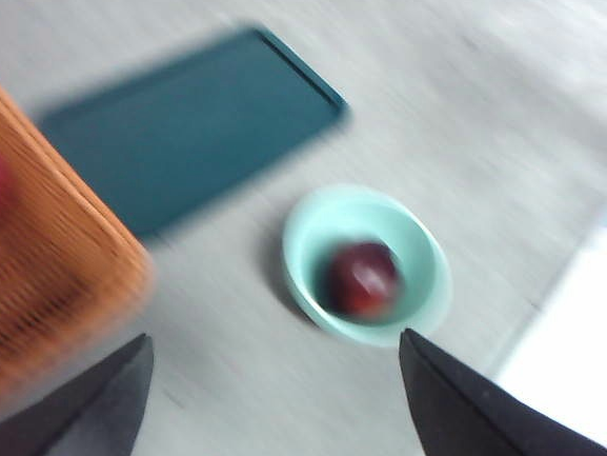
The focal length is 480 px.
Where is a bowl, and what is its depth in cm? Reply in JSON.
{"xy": [337, 216], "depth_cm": 39.6}
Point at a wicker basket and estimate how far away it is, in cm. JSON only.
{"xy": [35, 284], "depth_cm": 33.1}
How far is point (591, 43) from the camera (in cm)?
68.5
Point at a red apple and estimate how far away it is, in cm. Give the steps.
Pixel: (362, 276)
Edge pixels: (363, 242), (363, 319)
Apparent size = 319 - 242 = 77 px
Actual size ≈ 5.7 cm
Depth = focal length · actual size / apparent size = 480 · 5.7 / 77 = 35.5 cm
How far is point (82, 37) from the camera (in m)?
0.467
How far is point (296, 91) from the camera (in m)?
0.494
